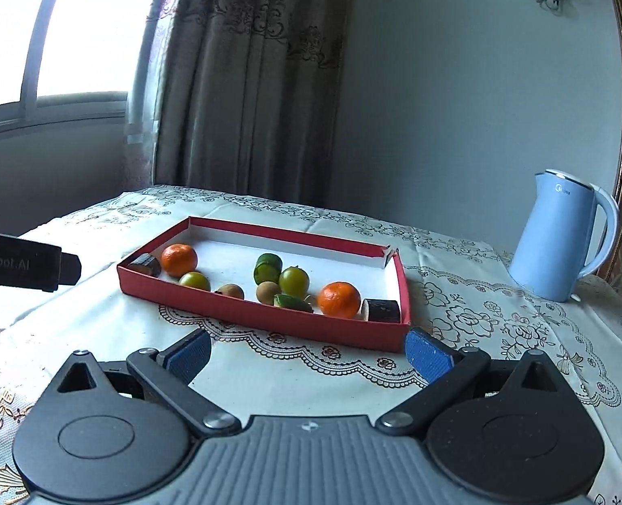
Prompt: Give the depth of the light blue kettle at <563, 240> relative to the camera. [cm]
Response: 40.6 cm

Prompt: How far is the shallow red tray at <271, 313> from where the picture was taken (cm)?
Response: 27.3 cm

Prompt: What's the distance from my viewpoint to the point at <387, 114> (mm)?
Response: 1197 mm

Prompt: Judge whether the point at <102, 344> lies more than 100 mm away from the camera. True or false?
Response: True

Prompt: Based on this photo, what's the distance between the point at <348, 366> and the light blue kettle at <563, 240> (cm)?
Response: 46.4 cm

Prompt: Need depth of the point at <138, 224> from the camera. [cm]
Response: 48.6 cm

